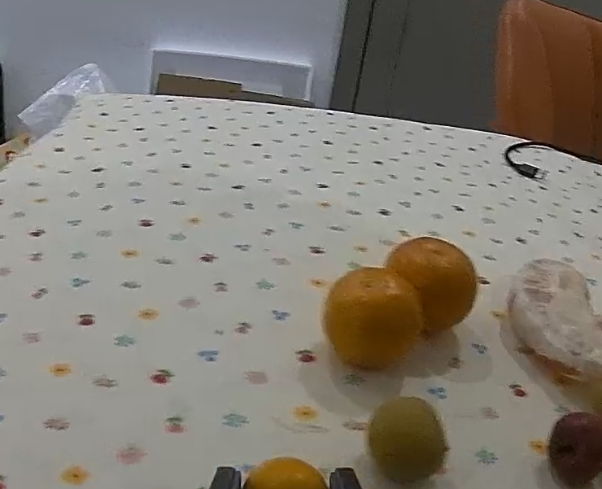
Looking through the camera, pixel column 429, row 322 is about 25 cm away.
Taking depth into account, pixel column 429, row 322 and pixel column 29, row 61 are 175 cm apart.
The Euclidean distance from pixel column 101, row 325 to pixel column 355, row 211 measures 18 cm.
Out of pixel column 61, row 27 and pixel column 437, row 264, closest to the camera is pixel column 437, row 264.
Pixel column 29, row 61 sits 164 cm from the camera.
